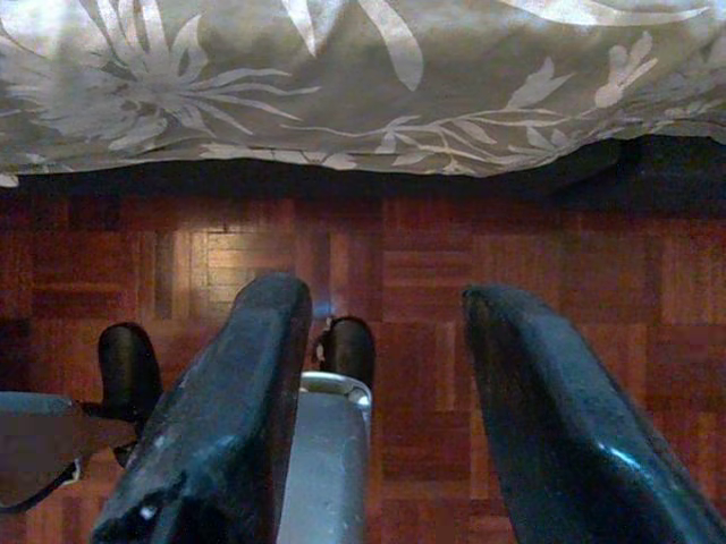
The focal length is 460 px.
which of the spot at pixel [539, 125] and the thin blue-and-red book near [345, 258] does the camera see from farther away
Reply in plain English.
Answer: I can't tell, because I don't see any thin blue-and-red book.
Which is at a greater distance from the camera, the spot at pixel [382, 47] or the spot at pixel [459, 460]? Reply in plain English.
Answer: The spot at pixel [459, 460] lies farther out.
Give a pixel on the parquet floor, and its distance along the optical axis in mm.
Answer: [432, 260], 705 mm
